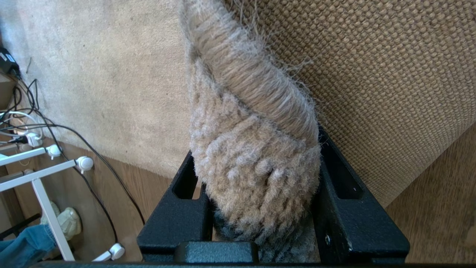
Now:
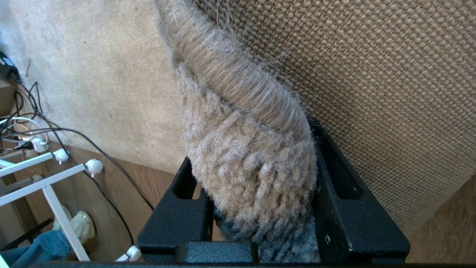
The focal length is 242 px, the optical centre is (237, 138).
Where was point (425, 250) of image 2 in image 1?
out of view
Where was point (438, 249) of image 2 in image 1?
out of view
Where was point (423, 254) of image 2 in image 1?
out of view
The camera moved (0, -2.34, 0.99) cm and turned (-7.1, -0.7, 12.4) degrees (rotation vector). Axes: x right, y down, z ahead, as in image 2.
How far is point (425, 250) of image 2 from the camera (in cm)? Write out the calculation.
Match in image 1: out of view, so can't triangulate
Estimated depth ≈ 41.3 cm
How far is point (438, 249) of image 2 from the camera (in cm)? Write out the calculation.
Match in image 1: out of view, so can't triangulate
Estimated depth ≈ 40.0 cm
